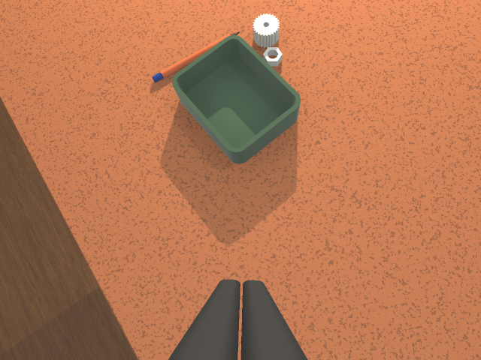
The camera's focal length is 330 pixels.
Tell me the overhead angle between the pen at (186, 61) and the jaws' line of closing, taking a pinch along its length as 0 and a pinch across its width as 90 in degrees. 33
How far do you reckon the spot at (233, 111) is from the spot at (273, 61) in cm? 8
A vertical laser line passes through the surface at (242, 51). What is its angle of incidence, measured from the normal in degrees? 90
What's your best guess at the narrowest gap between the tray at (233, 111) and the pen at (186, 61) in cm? 2
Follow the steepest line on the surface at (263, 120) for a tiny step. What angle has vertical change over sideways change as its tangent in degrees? 0
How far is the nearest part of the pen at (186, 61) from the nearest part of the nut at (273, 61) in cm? 4
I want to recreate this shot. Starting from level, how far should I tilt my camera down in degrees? 73
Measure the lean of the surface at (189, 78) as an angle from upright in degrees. 0
